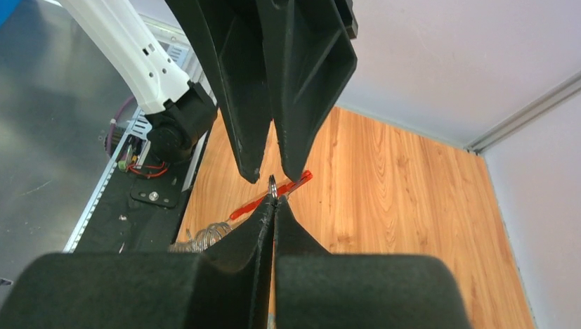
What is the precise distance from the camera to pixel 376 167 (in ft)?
2.199

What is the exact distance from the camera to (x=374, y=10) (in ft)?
1.928

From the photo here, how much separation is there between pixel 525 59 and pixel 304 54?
2.355 feet

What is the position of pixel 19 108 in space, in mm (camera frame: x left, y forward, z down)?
(422, 461, -87)

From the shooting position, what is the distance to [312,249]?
80 millimetres

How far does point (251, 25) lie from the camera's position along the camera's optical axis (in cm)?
16.2

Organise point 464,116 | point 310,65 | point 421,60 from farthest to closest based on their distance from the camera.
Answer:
1. point 464,116
2. point 421,60
3. point 310,65

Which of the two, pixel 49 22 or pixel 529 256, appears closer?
pixel 49 22

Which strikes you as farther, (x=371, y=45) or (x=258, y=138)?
(x=371, y=45)

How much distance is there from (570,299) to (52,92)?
39.77 inches

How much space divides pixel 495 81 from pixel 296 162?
0.745 metres

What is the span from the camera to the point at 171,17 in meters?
0.643

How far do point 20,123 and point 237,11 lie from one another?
485mm

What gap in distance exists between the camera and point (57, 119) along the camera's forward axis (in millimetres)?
473

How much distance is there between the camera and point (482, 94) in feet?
2.380

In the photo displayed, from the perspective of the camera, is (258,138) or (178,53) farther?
(178,53)

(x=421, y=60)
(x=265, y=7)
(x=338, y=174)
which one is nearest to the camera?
(x=265, y=7)

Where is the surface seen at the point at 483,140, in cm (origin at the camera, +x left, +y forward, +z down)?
(-54.0, 84.4, -6.6)

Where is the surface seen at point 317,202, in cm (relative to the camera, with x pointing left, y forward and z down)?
(-5.0, 57.1, 7.2)

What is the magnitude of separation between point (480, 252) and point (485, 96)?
368 mm

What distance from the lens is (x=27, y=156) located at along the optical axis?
43.2cm

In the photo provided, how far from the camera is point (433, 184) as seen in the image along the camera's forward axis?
2.316 ft

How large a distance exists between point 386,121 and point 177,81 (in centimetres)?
60.1
